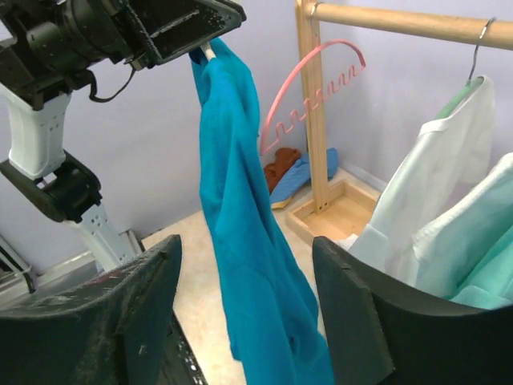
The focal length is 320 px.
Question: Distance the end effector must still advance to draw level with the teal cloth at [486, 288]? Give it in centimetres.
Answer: 4.5

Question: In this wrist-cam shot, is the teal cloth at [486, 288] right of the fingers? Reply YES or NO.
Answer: YES.

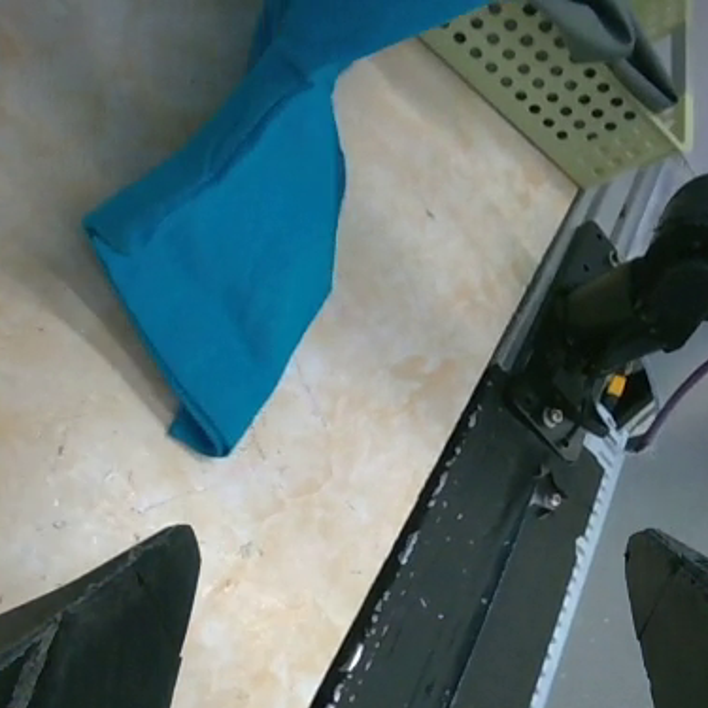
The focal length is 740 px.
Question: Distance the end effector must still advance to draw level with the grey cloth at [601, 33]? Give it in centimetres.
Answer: 38.4

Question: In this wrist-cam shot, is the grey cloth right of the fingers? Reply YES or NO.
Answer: YES.

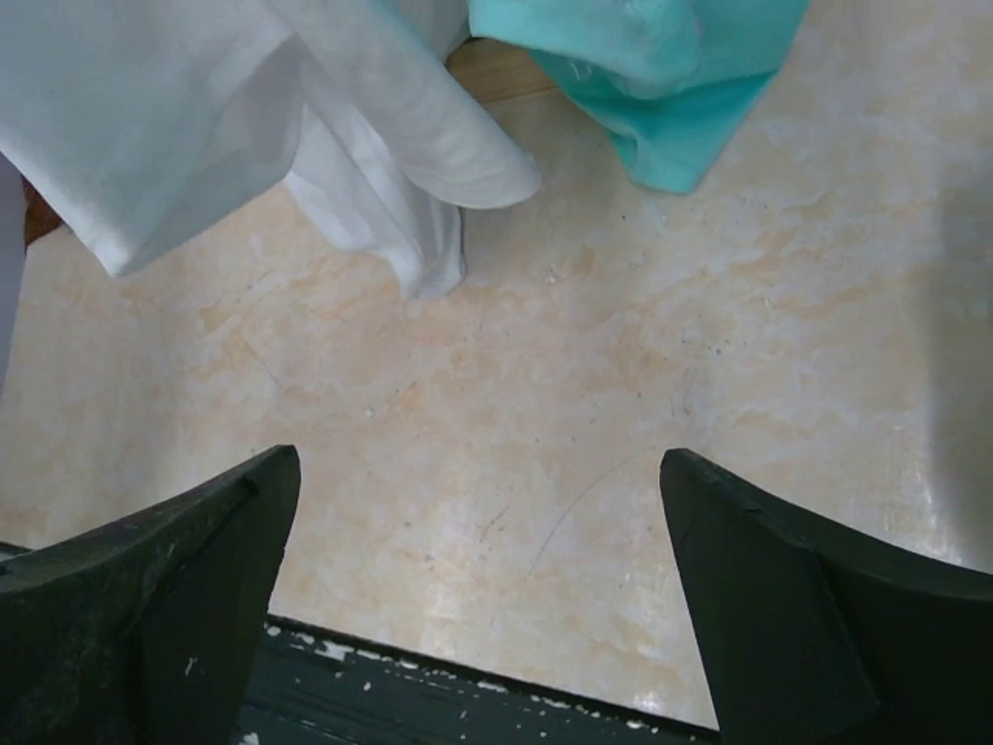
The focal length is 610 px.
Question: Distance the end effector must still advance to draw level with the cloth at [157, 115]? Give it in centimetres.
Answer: 8.9

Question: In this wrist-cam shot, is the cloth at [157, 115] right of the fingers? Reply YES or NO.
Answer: NO.

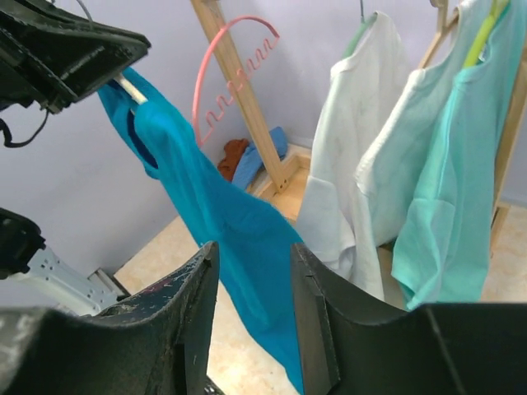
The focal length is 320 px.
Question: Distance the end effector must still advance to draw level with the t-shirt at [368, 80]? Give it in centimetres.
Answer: 37.2

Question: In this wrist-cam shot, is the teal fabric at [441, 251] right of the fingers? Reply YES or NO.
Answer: YES.

